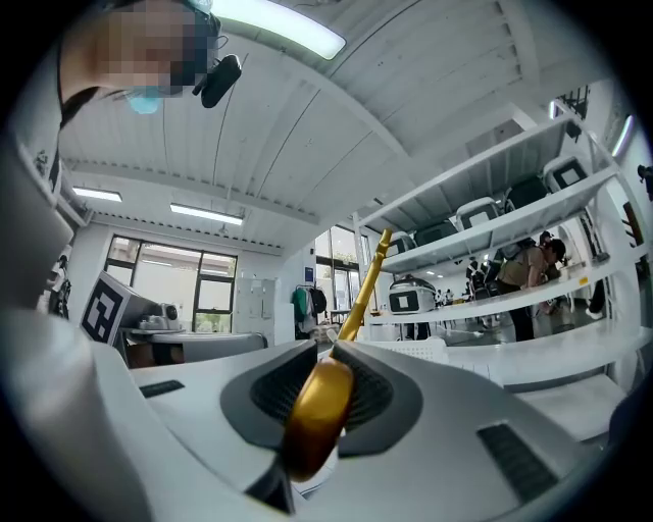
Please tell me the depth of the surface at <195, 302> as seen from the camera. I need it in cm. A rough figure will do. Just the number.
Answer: 279
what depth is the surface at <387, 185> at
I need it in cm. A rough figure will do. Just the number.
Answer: 177
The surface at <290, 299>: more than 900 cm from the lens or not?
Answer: No.
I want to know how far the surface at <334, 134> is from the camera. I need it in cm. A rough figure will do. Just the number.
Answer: 136
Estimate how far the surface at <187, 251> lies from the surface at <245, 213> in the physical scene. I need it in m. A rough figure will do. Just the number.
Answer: 2.00
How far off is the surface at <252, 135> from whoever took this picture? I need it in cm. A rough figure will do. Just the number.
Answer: 125
